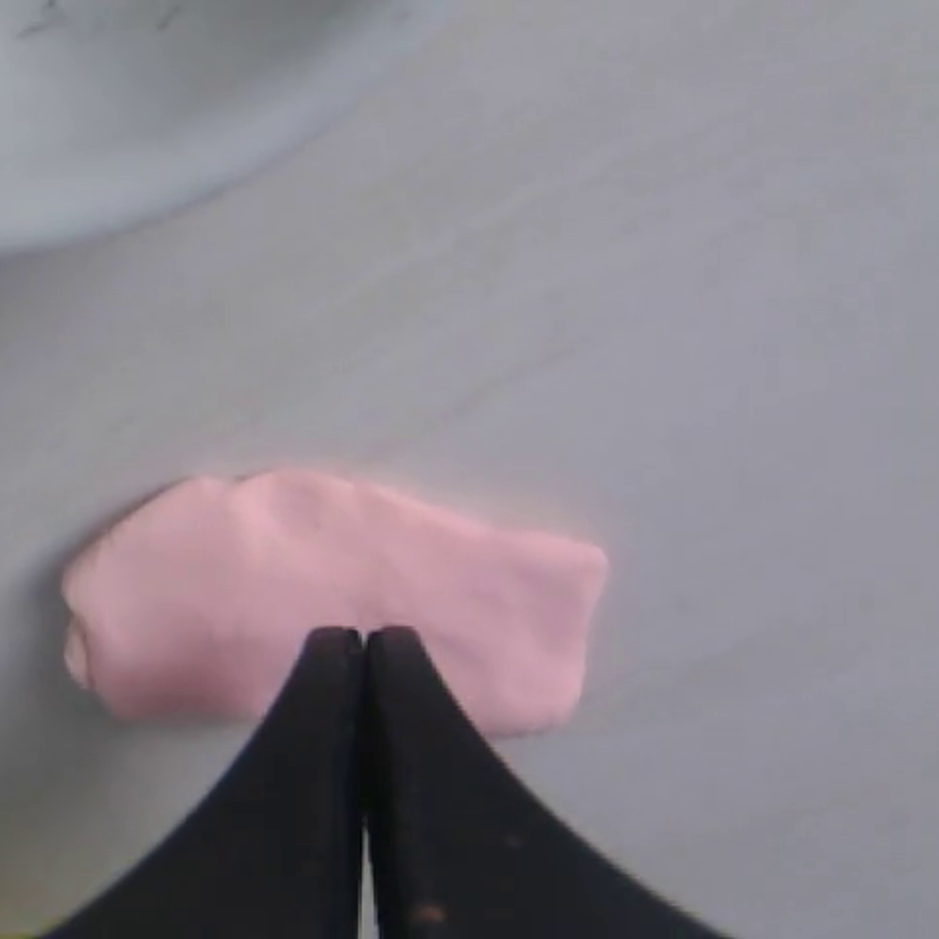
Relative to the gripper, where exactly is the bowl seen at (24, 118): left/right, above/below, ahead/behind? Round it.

0.04 metres left, 0.07 metres up and 0.01 metres forward.

